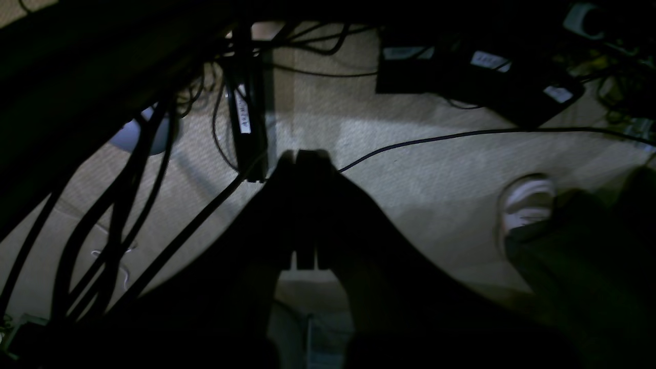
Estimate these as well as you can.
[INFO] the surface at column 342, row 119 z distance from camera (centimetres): 39.6
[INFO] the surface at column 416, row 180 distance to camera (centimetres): 45.8
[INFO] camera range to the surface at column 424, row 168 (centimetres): 44.5
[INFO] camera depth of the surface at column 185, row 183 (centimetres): 46.3
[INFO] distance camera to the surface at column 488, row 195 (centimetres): 47.5
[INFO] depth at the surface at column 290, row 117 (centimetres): 39.3
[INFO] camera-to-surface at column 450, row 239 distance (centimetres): 54.7
